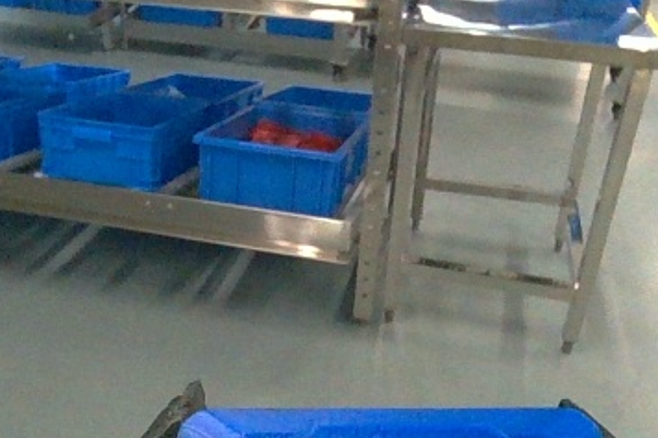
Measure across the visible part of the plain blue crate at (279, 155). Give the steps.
Real span: about 40.1 cm
Opposite edges: (199, 145), (360, 167)
Apparent span = sqrt((360 - 199)^2 + (167 - 145)^2) = 162 px
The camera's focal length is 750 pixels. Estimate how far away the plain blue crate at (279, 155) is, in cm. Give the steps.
Distance from the camera = focal length * real span / apparent span = 750 * 40.1 / 162 = 185.6 cm
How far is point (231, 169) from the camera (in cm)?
176.2
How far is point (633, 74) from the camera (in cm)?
155.3
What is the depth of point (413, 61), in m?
1.665
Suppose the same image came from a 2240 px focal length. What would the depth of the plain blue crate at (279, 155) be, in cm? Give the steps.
Distance from the camera = focal length * real span / apparent span = 2240 * 40.1 / 162 = 554.5 cm
